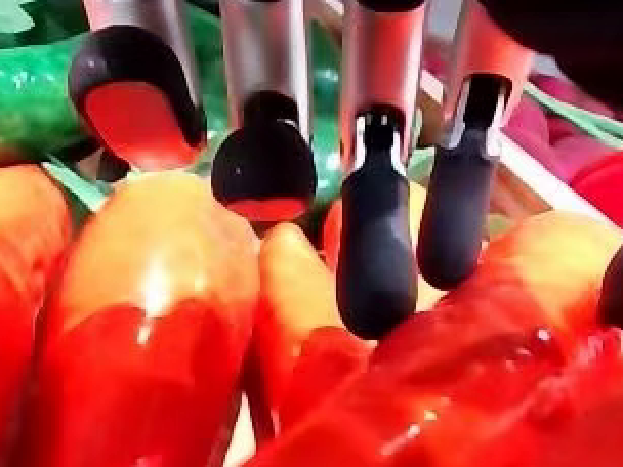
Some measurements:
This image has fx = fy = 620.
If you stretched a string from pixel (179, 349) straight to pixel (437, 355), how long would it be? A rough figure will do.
2 in
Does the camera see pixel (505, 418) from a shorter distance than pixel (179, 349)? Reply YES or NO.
YES
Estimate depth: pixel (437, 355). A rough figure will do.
4 in
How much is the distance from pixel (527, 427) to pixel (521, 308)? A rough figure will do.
1 in
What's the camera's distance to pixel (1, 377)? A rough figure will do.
4 in
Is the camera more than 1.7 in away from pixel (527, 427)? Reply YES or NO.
YES
